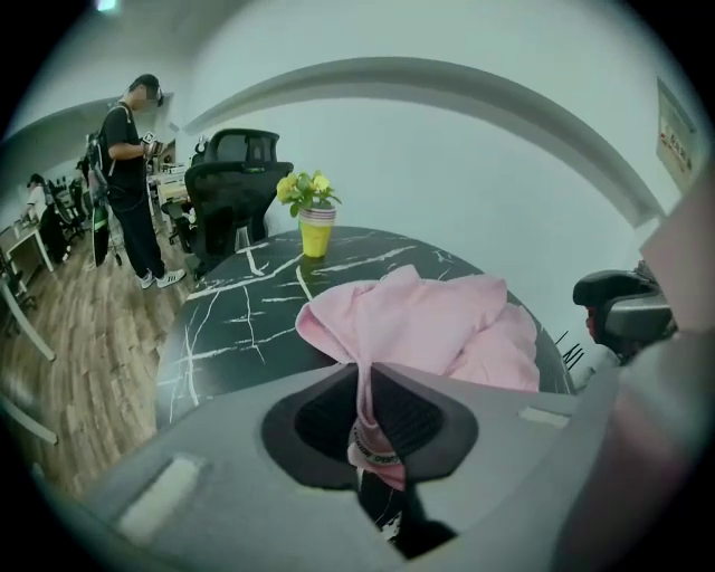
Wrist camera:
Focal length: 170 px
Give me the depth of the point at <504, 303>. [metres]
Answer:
Approximately 0.254 m.
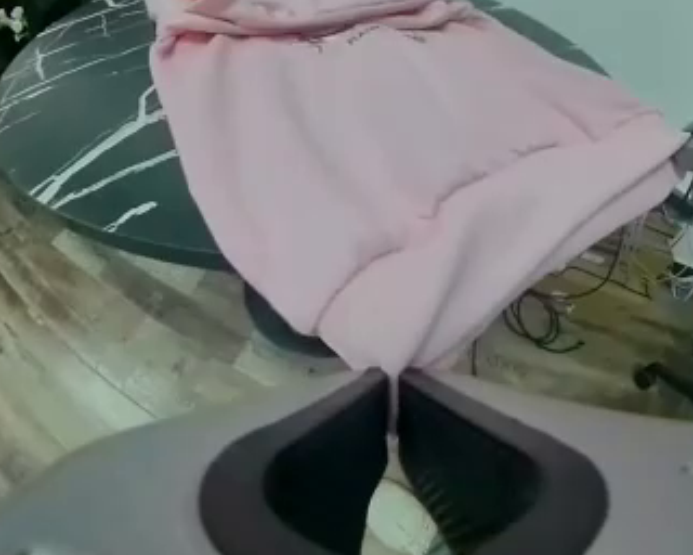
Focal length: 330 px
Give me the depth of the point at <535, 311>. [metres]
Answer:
Approximately 0.923 m.
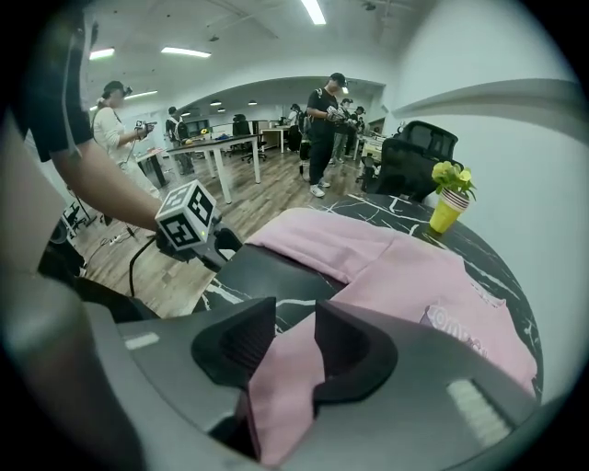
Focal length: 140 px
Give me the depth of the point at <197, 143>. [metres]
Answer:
Approximately 1.369 m.
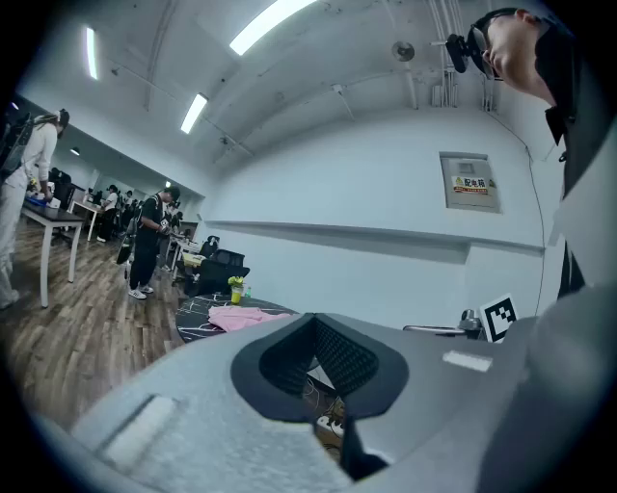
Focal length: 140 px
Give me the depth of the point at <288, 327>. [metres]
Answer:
Approximately 0.081 m.
